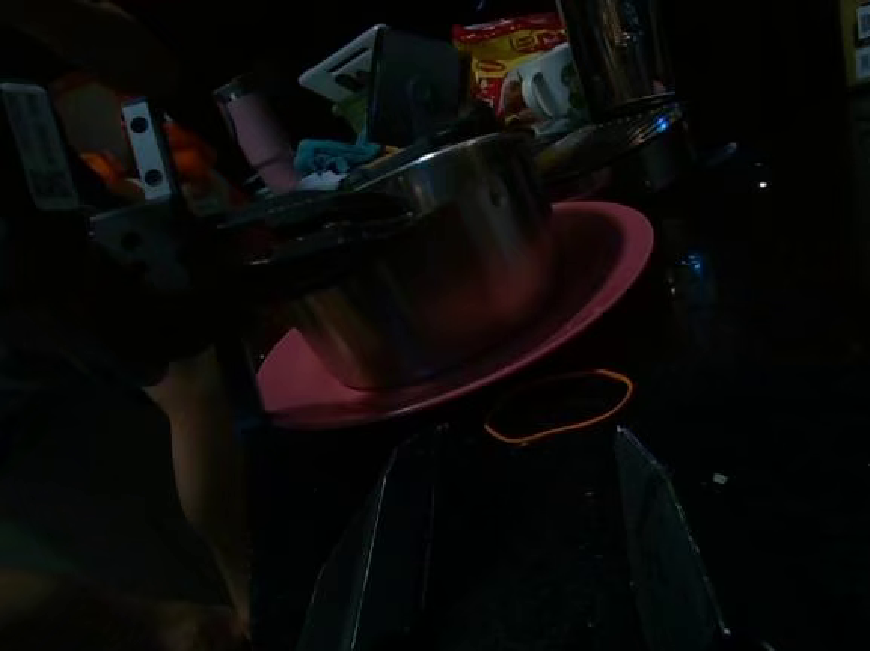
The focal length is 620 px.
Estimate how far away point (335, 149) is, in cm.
84.6
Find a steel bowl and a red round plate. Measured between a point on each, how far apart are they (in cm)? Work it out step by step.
Steel bowl: pixel (463, 275), depth ≈ 25.7 cm
Red round plate: pixel (605, 240), depth ≈ 31.1 cm
Gap across the image ≈ 7.5 cm
Depth gap = 31.1 - 25.7 = 5.4 cm
Straight-line distance = √(gap across the image² + depth gap²) = √(7.5² + 5.4²) = 9.2 cm
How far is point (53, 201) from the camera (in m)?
0.20
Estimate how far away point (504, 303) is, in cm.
27.0
